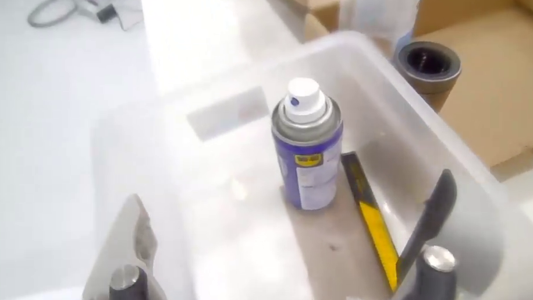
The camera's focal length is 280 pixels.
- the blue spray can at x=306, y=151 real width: 4.1 centimeters
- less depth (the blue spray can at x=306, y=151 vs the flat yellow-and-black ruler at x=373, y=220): The blue spray can
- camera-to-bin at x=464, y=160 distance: 14.0 centimeters
